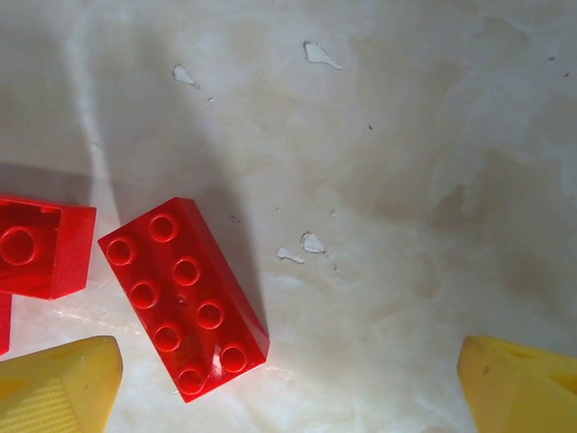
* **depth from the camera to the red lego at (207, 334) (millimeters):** 117
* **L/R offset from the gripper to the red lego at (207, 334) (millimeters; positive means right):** -27
